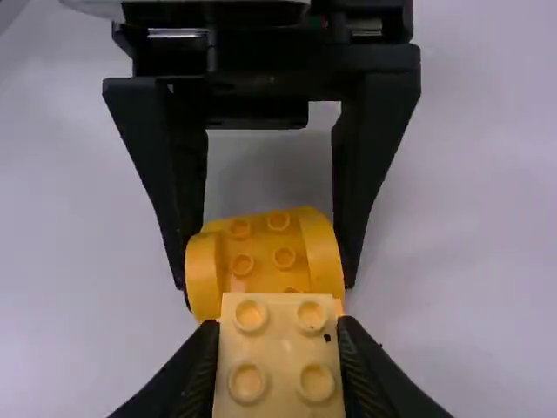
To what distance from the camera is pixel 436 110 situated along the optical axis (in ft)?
0.667

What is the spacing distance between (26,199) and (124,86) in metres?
0.134

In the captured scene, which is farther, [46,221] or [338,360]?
[46,221]

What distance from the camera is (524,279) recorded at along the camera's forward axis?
0.142 m

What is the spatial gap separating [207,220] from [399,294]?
0.097m

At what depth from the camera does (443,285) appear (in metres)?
0.144

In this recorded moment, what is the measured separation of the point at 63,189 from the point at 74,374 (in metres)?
0.106

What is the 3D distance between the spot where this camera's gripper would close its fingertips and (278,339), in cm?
0.5

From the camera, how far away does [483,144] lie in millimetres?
185

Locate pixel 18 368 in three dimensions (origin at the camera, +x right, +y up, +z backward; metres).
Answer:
(-0.108, -0.065, -0.140)

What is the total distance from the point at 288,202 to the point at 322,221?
0.054 m

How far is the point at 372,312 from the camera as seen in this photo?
0.140m

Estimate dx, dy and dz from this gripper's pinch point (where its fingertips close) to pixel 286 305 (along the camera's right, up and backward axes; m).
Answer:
(0.001, 0.009, -0.001)

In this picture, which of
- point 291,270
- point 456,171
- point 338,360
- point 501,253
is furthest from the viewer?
point 456,171

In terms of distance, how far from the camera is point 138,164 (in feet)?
0.375

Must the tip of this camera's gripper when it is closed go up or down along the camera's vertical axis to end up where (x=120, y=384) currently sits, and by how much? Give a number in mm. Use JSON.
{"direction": "down", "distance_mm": 33}

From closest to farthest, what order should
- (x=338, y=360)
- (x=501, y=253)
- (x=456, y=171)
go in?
(x=338, y=360) → (x=501, y=253) → (x=456, y=171)

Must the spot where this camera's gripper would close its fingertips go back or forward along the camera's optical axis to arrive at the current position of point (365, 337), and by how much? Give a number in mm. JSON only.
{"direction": "back", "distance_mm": 17}

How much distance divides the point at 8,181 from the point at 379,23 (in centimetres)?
21.9

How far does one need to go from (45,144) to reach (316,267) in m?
0.203

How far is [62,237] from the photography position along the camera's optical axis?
6.91 inches

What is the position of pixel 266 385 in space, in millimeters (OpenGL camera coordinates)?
(-3, -43, -84)

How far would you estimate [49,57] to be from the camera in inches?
10.93

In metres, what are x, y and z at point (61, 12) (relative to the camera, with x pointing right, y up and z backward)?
(-0.207, 0.190, -0.321)

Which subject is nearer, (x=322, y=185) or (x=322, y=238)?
(x=322, y=238)

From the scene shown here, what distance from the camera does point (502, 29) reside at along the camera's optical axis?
244mm

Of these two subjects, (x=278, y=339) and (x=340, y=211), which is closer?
(x=278, y=339)
